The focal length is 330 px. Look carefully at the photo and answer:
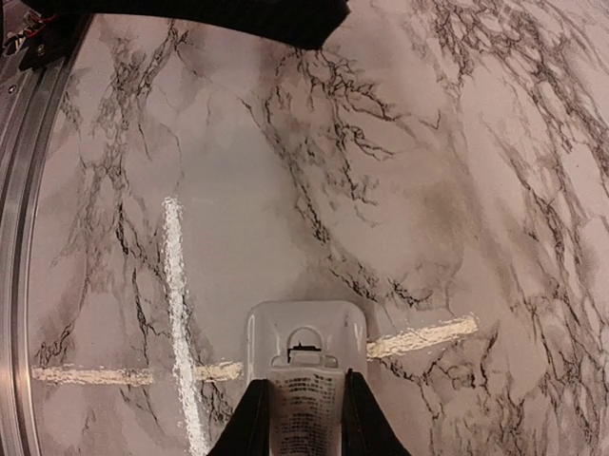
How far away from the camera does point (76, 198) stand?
0.168m

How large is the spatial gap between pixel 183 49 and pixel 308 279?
0.188m

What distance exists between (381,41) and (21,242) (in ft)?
0.916

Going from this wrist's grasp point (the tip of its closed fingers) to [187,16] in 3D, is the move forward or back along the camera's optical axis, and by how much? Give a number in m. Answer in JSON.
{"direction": "back", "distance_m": 0.030}

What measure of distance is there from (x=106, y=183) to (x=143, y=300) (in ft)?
0.249

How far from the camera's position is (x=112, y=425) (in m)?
0.123

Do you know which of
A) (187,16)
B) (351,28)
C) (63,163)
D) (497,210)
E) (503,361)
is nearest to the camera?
(187,16)

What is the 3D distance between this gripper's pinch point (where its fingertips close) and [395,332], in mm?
60

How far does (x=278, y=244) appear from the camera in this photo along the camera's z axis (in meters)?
0.153

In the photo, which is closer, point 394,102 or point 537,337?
point 537,337

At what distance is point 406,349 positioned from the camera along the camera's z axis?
13.4cm

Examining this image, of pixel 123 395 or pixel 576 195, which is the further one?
pixel 576 195

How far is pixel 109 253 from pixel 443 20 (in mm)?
291

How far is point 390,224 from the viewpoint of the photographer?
0.154 m

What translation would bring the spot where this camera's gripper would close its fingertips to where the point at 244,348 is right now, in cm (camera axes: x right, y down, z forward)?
(-2.6, 0.3, 4.3)

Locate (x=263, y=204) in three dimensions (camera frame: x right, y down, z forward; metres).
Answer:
(-0.017, -0.010, 0.161)

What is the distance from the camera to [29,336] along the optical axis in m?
0.139

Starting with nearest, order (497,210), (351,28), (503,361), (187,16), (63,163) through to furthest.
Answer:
(187,16), (503,361), (497,210), (63,163), (351,28)

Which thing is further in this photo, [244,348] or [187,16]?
[244,348]

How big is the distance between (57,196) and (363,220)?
18.5 cm

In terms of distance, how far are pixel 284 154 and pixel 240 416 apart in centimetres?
13.1

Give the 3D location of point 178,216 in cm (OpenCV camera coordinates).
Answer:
(-6.1, -0.5, 16.0)

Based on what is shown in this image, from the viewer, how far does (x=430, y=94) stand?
18.3 centimetres

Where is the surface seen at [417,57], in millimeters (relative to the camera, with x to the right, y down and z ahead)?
(83, -116, 196)

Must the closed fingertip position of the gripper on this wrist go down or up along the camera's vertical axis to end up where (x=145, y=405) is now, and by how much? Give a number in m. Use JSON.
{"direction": "down", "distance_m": 0.034}

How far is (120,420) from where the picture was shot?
124 mm

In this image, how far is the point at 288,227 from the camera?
0.156m
